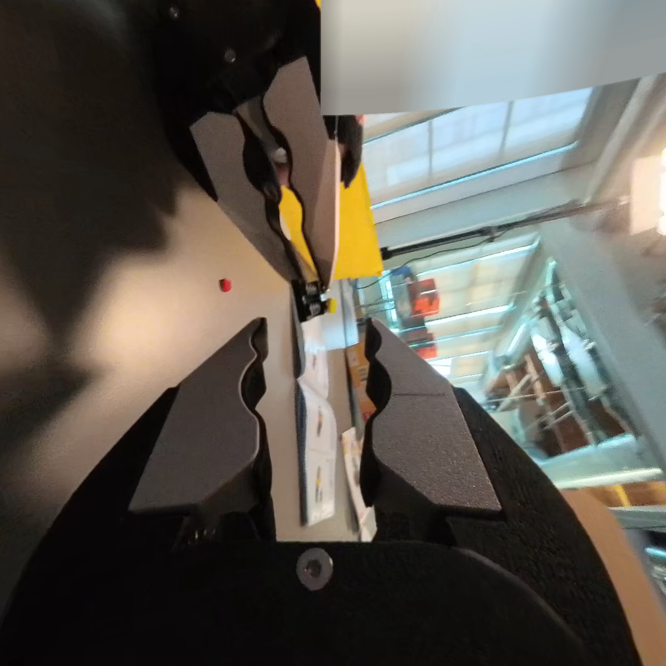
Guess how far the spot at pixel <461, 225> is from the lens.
Roughly 136.3 inches.

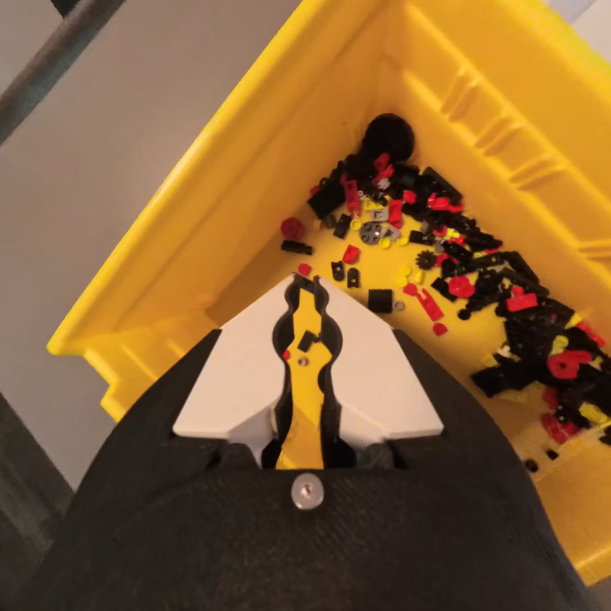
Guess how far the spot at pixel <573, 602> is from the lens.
Roughly 1.6 inches.

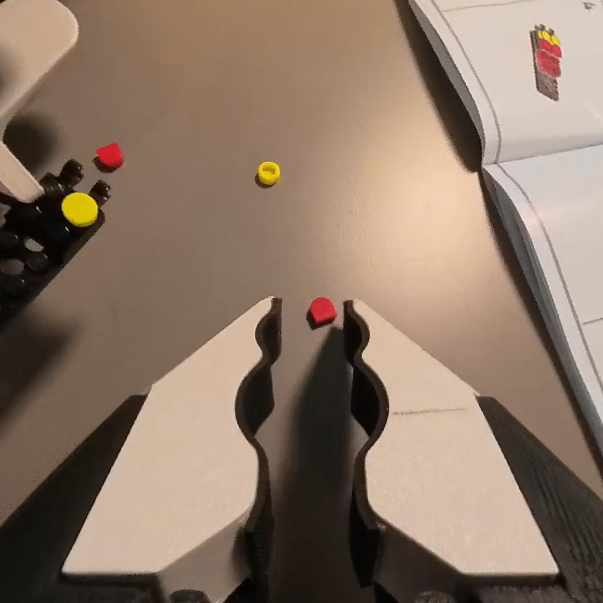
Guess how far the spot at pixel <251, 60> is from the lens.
Roughly 7.9 inches.

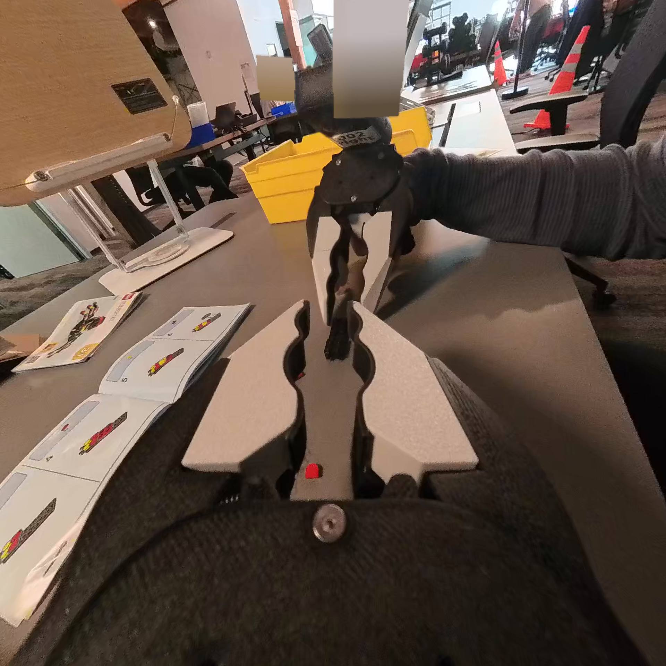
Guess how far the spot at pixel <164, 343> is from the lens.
Roughly 11.6 inches.

